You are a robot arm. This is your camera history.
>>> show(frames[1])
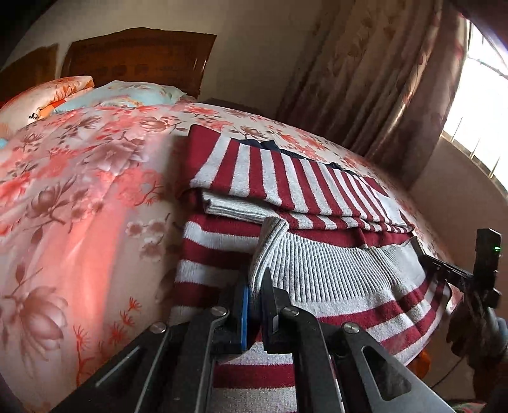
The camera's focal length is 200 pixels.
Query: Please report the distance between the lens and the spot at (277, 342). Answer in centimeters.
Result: 6.7
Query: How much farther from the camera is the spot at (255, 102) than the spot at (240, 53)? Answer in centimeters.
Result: 35.8
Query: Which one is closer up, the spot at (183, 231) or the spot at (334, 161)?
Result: spot at (183, 231)
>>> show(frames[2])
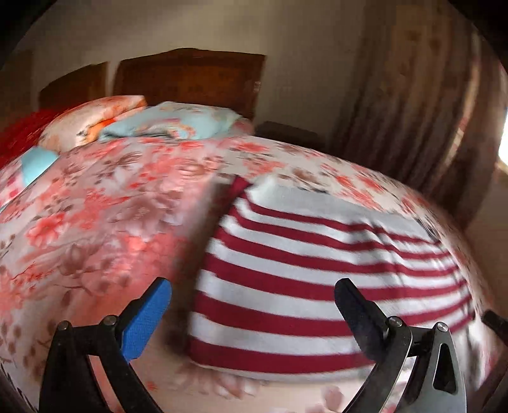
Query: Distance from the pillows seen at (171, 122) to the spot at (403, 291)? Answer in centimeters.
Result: 91.2
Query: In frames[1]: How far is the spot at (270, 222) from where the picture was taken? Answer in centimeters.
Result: 12.9
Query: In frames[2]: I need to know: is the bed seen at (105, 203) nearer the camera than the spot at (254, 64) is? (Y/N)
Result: Y
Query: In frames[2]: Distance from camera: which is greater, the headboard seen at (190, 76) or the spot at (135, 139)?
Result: headboard seen at (190, 76)
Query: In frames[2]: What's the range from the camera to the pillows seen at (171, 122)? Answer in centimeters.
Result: 71.9
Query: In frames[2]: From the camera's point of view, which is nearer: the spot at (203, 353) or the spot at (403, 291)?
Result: spot at (203, 353)
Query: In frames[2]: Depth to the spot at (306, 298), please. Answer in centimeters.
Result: 14.3
